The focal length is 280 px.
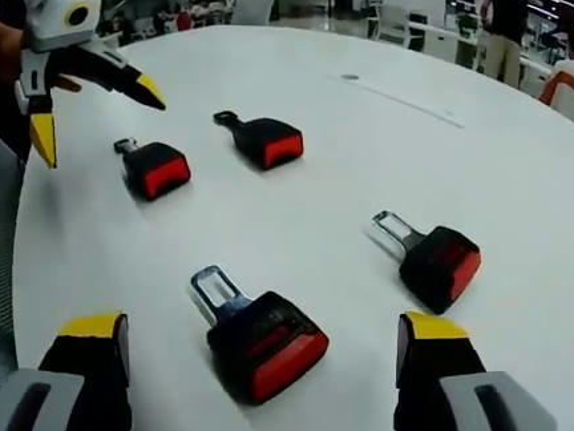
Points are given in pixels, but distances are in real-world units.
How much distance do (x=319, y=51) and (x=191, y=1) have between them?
569.4 centimetres

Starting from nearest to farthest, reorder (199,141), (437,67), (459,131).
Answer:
1. (199,141)
2. (459,131)
3. (437,67)

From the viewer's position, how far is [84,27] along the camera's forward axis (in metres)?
0.178

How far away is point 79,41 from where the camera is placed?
192 mm

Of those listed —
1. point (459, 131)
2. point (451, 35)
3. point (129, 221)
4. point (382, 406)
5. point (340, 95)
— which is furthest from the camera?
point (451, 35)

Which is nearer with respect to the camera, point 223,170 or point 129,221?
point 129,221

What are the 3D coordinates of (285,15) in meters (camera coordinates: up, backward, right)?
(4.273, -4.961, 0.094)

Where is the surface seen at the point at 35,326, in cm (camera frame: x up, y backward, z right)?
(-8.8, -13.2, -18.0)

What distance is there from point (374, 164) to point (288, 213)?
12.5 cm

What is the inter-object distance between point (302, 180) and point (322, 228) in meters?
0.067

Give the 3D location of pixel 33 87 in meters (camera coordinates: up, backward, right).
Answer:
(0.113, -0.154, -0.223)

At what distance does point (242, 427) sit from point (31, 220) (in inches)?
11.56

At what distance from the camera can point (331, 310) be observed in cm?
17.0

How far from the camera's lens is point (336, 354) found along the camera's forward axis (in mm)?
148

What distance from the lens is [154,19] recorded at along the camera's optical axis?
395.2 cm

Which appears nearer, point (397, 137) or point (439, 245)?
point (439, 245)

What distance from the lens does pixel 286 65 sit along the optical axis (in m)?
0.605

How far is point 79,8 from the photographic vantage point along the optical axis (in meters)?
0.154

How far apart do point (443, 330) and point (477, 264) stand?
4.74 inches

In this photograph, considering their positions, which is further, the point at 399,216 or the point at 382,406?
the point at 399,216

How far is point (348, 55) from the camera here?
70.2 centimetres

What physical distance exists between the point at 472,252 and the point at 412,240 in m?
0.050

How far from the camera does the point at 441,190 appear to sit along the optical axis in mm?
264
